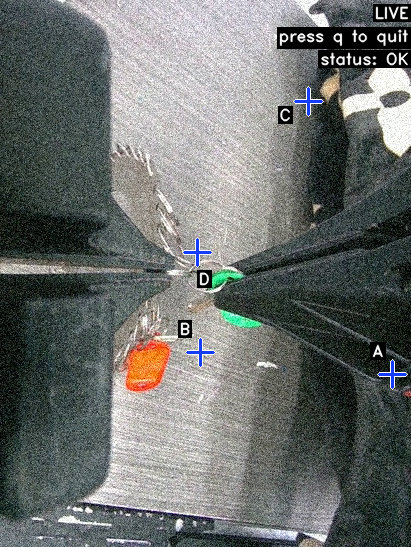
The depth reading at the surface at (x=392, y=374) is 5 inches.
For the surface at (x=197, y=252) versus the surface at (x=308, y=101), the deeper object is the surface at (x=308, y=101).
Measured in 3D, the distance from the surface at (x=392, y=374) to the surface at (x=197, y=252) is 9 inches.
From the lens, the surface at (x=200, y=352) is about 13 inches away.
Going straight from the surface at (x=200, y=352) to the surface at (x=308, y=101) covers 16 inches.
